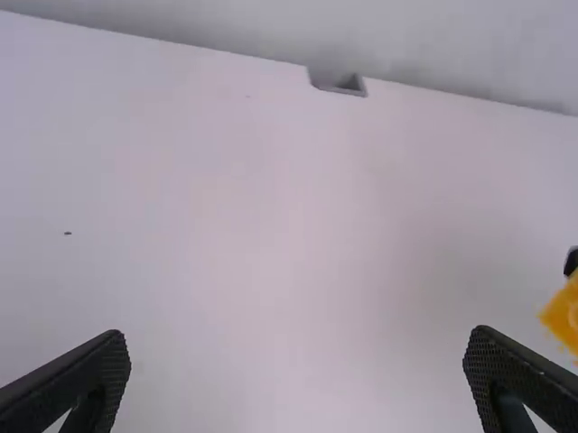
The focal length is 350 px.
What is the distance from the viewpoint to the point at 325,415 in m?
0.218

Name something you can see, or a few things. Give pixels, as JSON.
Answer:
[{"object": "yellow block", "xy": [564, 317]}]

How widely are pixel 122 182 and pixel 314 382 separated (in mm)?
182

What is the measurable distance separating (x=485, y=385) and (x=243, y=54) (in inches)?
14.18

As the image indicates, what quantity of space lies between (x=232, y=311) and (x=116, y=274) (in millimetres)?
73

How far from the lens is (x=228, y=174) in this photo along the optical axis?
0.269m

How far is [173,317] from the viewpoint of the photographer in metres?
0.210

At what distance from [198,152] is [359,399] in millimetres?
209

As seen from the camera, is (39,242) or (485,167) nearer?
(39,242)

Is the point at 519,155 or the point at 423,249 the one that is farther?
the point at 519,155

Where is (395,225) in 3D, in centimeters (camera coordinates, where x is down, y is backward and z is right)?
(0.5, -30.9, 8.6)

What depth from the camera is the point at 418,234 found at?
0.314 meters

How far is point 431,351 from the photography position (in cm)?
26.6

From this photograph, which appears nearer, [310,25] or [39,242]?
[39,242]

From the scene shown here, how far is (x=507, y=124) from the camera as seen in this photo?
0.459 metres

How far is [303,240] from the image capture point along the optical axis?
10.54 inches

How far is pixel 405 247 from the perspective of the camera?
0.992ft

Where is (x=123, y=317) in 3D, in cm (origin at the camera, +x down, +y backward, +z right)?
(5.6, -20.1, -9.9)
